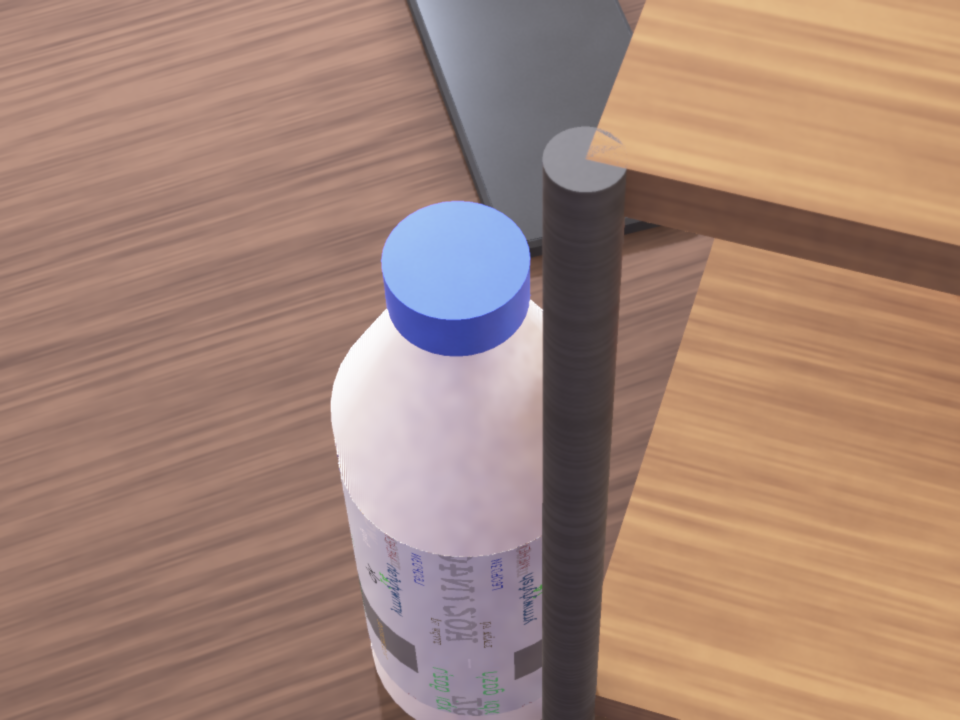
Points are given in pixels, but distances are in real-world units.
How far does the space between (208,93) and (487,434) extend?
28.4 centimetres

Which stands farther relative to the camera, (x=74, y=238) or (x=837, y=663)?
(x=74, y=238)

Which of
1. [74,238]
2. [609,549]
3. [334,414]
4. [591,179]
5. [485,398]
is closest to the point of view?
[591,179]

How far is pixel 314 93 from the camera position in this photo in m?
0.634

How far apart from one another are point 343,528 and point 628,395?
0.096 m

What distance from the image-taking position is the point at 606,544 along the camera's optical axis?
1.747ft

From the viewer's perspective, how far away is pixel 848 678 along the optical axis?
0.336m

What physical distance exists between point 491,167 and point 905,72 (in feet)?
1.266

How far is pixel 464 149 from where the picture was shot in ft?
1.998

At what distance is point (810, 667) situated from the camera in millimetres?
338

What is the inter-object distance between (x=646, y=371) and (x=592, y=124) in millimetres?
95

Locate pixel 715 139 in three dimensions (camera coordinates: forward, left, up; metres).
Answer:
(0.215, -0.027, 0.026)

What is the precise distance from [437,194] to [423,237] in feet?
0.764

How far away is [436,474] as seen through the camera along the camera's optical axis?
39.5cm

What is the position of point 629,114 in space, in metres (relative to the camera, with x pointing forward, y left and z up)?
(0.218, -0.018, 0.029)

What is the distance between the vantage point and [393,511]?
1.332 feet

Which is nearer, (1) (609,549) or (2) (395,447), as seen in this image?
(2) (395,447)

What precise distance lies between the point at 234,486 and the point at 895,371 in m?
0.236

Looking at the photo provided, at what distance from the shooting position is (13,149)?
2.044ft

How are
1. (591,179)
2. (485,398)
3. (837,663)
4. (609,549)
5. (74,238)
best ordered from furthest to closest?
(74,238)
(609,549)
(485,398)
(837,663)
(591,179)

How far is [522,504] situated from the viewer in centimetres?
40.1

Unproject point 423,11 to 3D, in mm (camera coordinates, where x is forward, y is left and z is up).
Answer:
(643, 20, 121)
